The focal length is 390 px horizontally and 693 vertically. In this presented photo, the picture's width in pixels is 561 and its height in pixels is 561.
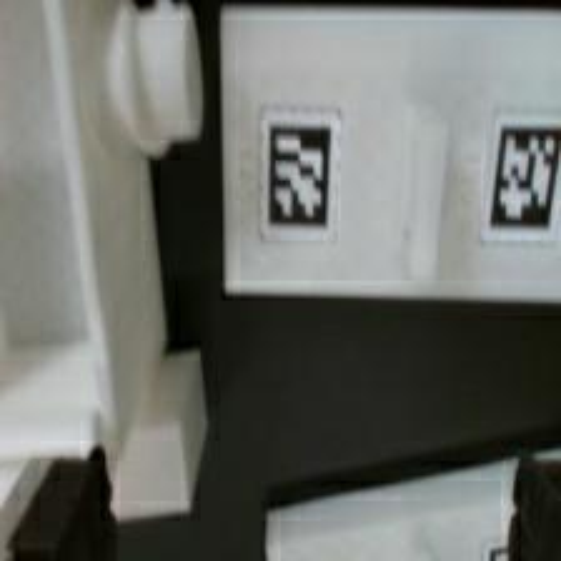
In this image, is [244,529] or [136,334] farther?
[244,529]

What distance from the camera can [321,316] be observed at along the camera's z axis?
15.4 centimetres

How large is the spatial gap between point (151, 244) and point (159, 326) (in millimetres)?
18

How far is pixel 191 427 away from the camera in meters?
0.142

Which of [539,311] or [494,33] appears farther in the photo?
[539,311]

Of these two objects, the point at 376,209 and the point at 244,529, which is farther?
the point at 244,529

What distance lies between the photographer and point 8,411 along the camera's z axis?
136mm

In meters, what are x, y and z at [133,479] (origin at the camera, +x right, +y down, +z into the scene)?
(-0.050, 0.038, 0.132)

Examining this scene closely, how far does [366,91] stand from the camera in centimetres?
12.4

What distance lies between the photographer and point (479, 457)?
0.168 meters

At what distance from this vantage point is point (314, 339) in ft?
0.512

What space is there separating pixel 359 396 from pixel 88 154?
110 millimetres

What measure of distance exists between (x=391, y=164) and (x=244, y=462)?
93mm

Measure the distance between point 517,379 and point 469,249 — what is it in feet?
0.160

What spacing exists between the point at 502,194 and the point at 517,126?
0.013 m

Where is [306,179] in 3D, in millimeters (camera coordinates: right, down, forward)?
(7, -18, 130)

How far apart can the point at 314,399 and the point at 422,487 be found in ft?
0.161

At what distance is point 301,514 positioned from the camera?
0.543 feet

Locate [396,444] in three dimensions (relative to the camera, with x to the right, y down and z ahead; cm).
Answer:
(4.7, 4.0, 16.6)

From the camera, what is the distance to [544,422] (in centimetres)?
16.4

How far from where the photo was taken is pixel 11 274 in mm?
149
